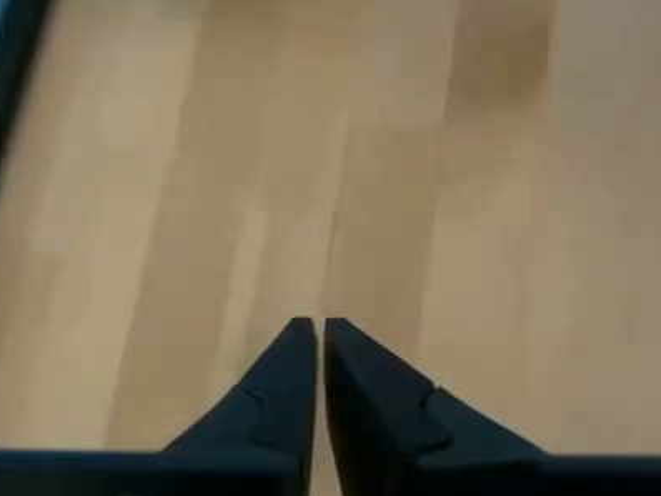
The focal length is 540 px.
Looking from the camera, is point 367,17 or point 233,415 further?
point 367,17

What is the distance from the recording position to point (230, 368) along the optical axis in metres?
0.259

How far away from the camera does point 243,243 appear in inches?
10.84

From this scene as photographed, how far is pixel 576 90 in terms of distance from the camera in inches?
11.11

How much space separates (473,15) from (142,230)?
0.212m

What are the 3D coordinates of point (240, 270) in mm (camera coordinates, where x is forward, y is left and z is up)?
(272, 47, -11)

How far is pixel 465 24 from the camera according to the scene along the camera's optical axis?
0.976 feet

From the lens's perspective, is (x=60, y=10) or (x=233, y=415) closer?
(x=233, y=415)

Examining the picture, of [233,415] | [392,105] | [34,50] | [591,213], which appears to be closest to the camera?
[233,415]

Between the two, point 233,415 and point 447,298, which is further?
point 447,298

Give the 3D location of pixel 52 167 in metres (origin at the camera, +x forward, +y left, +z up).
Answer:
(0.296, 0.161, 0.047)

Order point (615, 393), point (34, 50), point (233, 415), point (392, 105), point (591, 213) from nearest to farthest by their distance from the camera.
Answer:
point (233, 415)
point (615, 393)
point (591, 213)
point (392, 105)
point (34, 50)

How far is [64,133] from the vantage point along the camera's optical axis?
0.301 metres

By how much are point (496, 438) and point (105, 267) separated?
0.255 metres

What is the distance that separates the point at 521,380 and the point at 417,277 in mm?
64

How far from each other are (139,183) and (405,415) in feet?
0.819

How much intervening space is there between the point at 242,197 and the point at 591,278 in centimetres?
17.1

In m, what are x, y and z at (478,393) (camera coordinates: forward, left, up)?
(0.248, -0.065, -0.065)

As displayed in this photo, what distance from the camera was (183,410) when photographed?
0.256 meters

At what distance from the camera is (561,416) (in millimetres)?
243

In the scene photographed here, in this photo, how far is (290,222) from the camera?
276mm

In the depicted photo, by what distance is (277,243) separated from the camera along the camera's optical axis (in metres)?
0.274

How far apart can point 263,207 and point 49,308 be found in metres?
0.128
